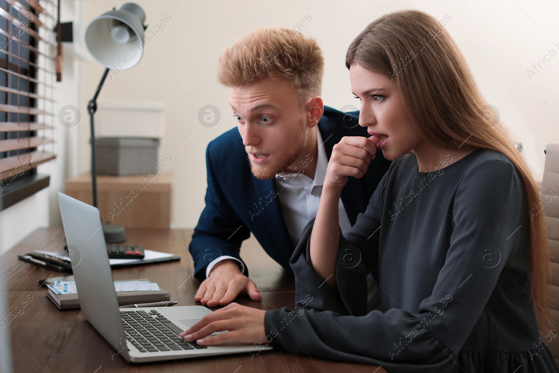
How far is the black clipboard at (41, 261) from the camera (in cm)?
130.6
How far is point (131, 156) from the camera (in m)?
2.578
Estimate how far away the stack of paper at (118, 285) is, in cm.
108.2
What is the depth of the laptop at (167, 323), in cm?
75.8
